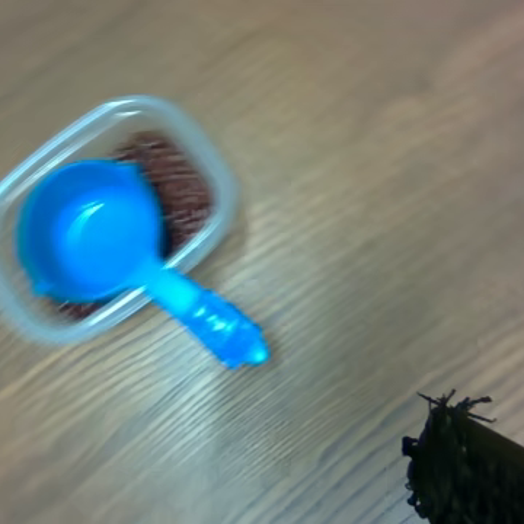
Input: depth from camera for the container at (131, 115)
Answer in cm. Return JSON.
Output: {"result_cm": 30.7}
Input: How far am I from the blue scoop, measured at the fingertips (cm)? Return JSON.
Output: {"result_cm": 25.5}
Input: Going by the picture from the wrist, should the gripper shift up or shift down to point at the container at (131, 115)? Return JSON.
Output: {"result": "up"}
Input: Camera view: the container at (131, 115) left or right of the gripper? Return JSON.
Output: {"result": "left"}
